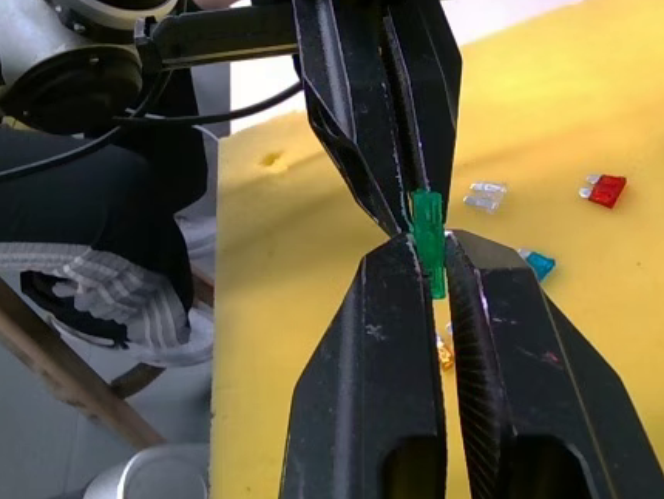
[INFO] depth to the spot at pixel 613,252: 27.6 cm.
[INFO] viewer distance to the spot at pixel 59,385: 97.0 cm.
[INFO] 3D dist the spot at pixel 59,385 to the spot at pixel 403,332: 101.6 cm.
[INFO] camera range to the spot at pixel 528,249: 29.3 cm.
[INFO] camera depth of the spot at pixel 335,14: 12.9 cm.
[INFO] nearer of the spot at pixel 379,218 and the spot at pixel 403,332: The spot at pixel 403,332.
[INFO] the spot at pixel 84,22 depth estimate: 25.9 cm.
